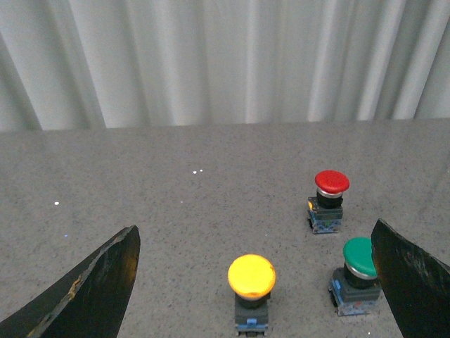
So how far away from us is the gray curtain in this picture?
59.7 centimetres.
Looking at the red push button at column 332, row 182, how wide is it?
3.7 centimetres.
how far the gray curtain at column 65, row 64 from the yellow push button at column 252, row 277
61.0 centimetres.
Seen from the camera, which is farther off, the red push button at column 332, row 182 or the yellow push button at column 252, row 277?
The red push button.
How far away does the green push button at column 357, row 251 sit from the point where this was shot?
23.8 centimetres.
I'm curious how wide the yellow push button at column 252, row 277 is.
3.7 centimetres.
